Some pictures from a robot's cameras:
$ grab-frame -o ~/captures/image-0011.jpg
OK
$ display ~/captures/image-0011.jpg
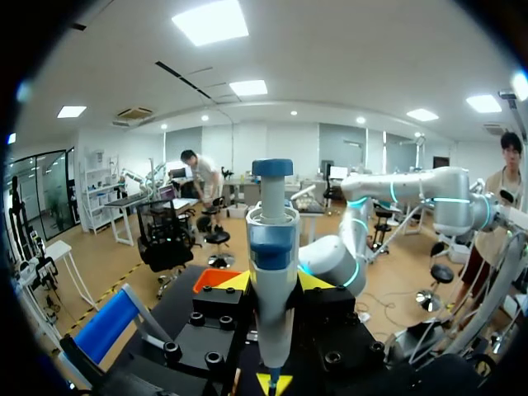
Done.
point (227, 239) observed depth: 205 centimeters.
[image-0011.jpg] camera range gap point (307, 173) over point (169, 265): 387 centimeters.
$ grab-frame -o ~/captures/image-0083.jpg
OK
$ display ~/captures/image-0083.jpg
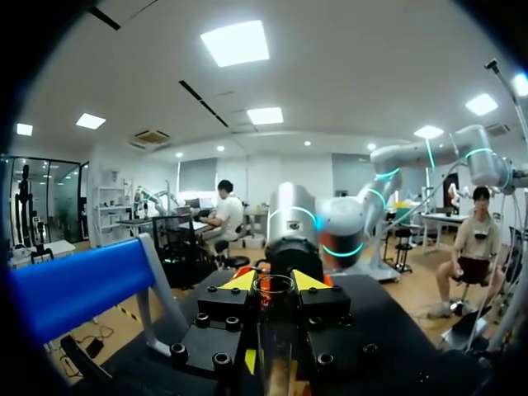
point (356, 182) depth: 506 centimeters.
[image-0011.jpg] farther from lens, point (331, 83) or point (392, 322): Point (331, 83).
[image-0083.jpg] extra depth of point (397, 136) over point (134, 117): 123 centimeters.
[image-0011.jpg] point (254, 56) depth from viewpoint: 156 centimeters.
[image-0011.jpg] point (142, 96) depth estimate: 199 centimeters.
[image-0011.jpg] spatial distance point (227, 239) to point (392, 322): 205 centimeters.
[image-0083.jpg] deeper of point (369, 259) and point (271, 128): Point (271, 128).
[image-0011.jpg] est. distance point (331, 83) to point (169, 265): 329 centimeters.
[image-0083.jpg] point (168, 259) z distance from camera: 143 centimeters.
